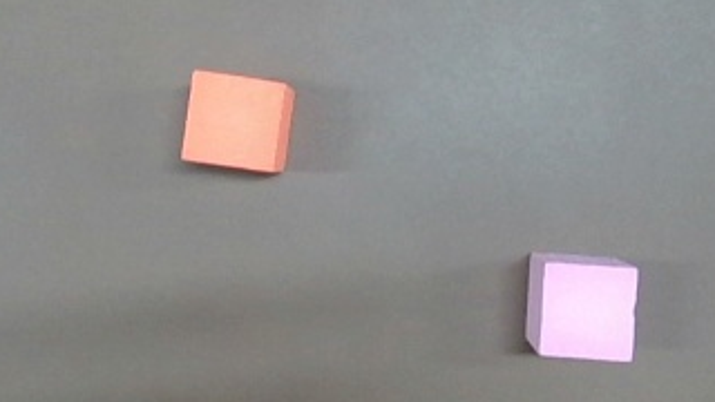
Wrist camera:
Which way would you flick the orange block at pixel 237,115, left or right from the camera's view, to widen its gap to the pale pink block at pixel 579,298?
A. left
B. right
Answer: A
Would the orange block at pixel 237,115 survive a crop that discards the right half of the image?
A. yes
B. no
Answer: A
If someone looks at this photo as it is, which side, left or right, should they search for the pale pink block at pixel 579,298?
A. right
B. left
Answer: A
